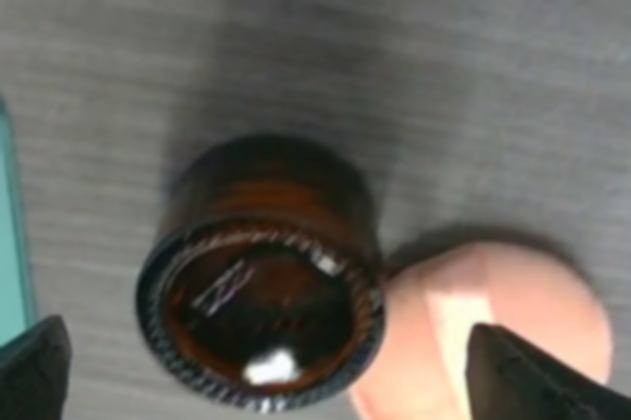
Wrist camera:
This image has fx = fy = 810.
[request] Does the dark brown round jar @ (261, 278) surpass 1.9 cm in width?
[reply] yes
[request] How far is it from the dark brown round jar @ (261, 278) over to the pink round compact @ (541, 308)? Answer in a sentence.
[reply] As the crow flies, the dark brown round jar @ (261, 278) to the pink round compact @ (541, 308) is 6.3 cm.
